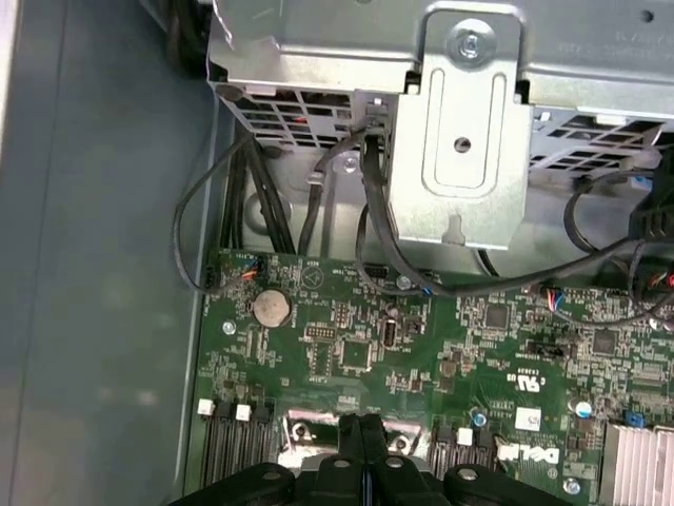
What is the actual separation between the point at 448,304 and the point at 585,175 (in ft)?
0.355

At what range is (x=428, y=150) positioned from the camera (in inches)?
5.87

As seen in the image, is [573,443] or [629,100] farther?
[573,443]

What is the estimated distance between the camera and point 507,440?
0.224 m

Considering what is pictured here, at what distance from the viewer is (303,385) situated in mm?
232

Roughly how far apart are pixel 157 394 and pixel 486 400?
6.66 inches

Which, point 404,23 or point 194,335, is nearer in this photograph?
point 404,23

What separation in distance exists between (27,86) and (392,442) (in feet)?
0.719

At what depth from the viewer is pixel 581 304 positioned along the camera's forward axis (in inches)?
8.80

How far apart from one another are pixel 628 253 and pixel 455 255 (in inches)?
3.46

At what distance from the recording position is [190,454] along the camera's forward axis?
0.233 metres

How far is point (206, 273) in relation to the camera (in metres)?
0.230

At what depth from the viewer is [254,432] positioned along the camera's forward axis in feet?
0.752

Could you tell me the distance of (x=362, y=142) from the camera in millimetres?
172

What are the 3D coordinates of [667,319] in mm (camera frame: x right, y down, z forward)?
(176, 33, 219)

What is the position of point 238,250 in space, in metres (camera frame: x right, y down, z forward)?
(-0.054, -0.004, 0.237)

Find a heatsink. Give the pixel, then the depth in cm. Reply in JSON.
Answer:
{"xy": [636, 464], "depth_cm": 21.2}

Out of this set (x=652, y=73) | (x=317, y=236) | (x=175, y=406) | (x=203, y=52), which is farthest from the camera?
(x=317, y=236)
